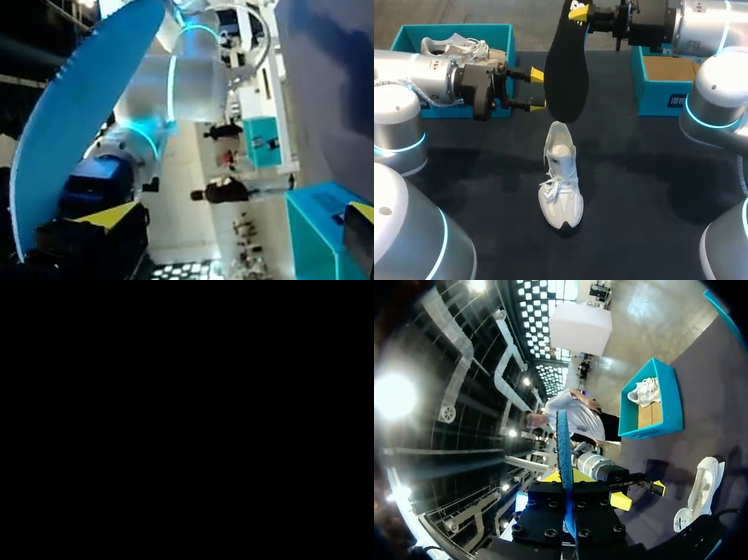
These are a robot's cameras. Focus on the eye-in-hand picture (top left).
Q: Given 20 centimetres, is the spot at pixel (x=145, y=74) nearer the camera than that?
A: No.
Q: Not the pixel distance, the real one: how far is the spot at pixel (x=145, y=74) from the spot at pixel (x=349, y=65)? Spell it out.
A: Forty centimetres.
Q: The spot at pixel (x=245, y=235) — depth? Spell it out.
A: Six hundred eighty centimetres.
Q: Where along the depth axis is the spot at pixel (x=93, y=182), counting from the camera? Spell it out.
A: Twenty-nine centimetres.
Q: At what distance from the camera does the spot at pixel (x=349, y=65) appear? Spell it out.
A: Forty-nine centimetres.
